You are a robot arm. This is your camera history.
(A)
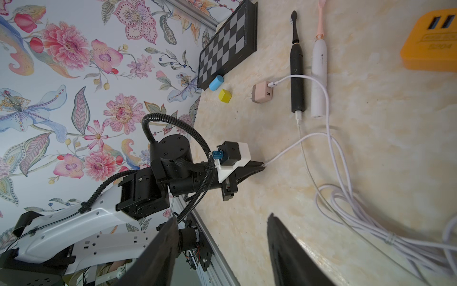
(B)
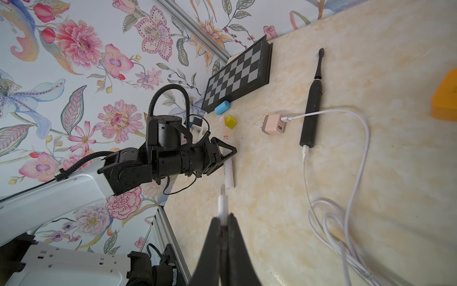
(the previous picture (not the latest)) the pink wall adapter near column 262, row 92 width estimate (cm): 5.1
